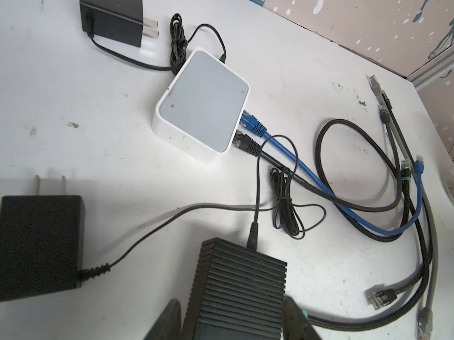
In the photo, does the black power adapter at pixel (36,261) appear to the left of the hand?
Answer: yes
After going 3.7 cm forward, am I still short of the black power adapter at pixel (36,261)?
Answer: no
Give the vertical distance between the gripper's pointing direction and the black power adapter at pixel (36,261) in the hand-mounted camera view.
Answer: 0.7 cm up
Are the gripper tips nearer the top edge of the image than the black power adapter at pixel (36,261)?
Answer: no
